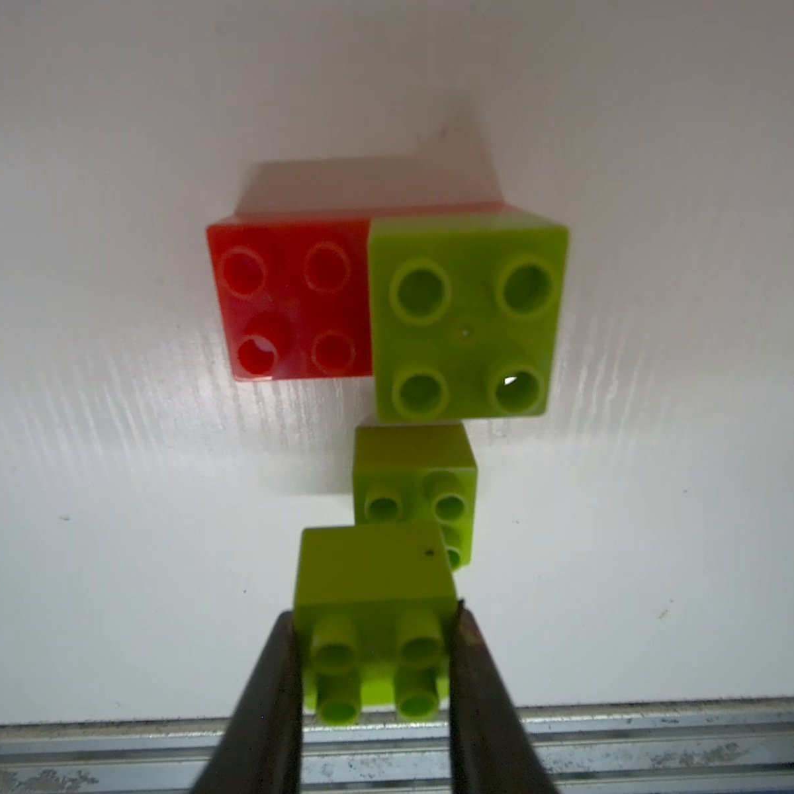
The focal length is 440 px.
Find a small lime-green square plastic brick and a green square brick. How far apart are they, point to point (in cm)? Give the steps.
Small lime-green square plastic brick: at (463, 274), depth ≈ 7.3 cm
Green square brick: at (374, 593), depth ≈ 8.5 cm
Offset in the image plane ≈ 5.6 cm
Depth offset = 8.5 − 7.3 = 1.2 cm
Straight-line distance = √(offset in the image plane² + depth offset²) = √(5.6² + 1.2²) = 5.7 cm
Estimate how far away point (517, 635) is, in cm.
16.3
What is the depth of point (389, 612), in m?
0.085
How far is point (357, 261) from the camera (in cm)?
8.5
